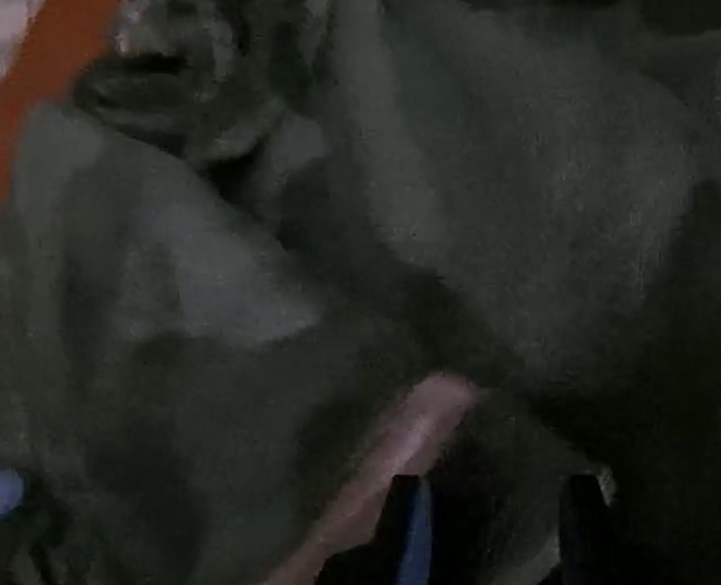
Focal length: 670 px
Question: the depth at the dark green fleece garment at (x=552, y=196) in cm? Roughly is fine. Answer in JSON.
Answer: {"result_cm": 16}

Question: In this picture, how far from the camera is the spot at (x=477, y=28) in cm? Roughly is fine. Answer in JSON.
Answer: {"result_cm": 20}

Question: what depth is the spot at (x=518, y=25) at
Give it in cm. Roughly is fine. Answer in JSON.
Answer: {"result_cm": 20}

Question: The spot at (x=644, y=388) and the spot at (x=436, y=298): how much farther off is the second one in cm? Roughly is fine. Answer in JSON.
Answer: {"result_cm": 4}

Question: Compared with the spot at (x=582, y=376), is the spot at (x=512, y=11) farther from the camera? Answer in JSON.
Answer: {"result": true}

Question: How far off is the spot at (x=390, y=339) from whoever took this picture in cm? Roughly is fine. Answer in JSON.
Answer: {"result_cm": 18}

